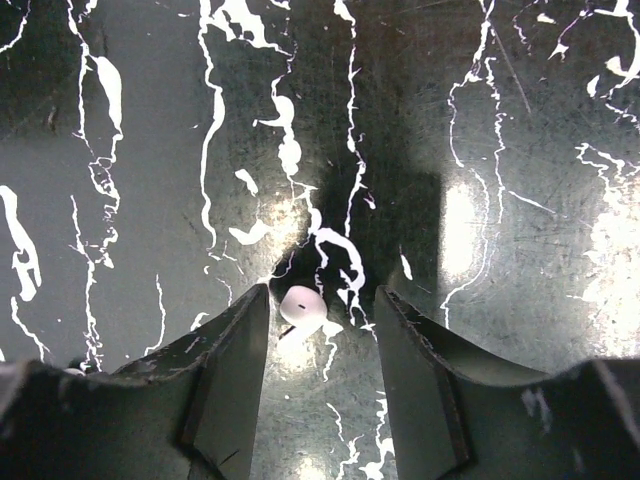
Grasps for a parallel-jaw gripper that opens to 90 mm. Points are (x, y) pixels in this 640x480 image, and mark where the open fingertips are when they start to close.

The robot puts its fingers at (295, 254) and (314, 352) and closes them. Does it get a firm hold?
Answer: No

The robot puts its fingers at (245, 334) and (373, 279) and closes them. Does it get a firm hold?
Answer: Yes

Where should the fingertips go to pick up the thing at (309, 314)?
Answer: [[273, 332], [342, 276]]

